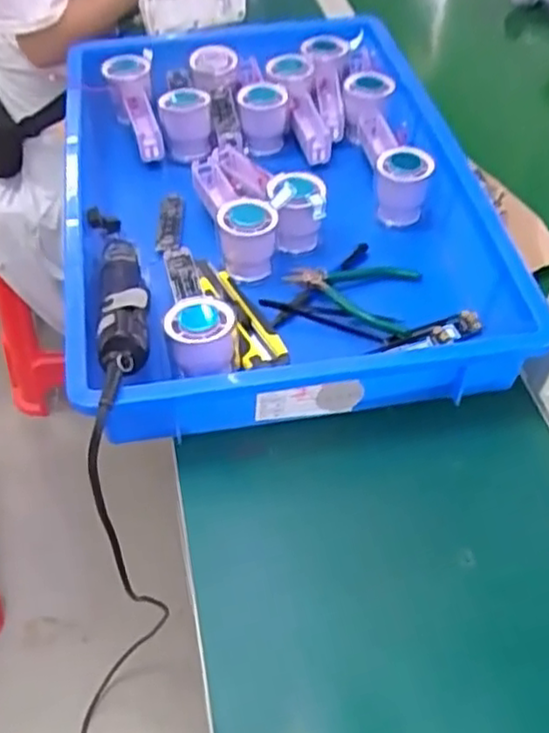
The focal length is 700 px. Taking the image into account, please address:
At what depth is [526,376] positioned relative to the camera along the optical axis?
1.917ft

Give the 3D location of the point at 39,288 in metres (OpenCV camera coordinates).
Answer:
(-0.452, -0.147, 1.361)

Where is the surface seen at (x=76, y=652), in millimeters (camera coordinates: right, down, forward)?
(-352, 506, 1190)

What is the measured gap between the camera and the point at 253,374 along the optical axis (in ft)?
1.659

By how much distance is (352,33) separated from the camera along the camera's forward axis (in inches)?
34.99

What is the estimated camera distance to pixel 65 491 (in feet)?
5.346

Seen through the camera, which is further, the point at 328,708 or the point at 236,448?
the point at 236,448

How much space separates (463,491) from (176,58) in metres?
0.621

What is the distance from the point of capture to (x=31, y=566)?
1.651 m

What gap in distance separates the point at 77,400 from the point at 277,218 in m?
0.267

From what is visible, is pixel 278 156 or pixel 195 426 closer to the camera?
pixel 195 426

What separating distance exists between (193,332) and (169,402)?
0.238ft

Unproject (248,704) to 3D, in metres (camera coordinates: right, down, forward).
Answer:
(-0.020, 0.253, 0.499)

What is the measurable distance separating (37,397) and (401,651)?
4.269 ft

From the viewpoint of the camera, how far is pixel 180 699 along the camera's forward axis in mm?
1131

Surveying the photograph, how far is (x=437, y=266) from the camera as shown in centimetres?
69.1

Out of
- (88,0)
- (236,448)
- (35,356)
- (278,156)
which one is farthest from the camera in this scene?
(35,356)

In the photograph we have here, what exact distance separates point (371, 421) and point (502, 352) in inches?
4.49

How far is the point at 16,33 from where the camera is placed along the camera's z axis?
1.056 metres

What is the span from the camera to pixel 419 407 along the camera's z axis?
57.3 centimetres

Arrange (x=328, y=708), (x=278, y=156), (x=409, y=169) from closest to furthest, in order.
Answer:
(x=328, y=708)
(x=409, y=169)
(x=278, y=156)

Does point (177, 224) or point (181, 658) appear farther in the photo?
point (181, 658)

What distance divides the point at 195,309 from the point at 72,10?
0.826 m
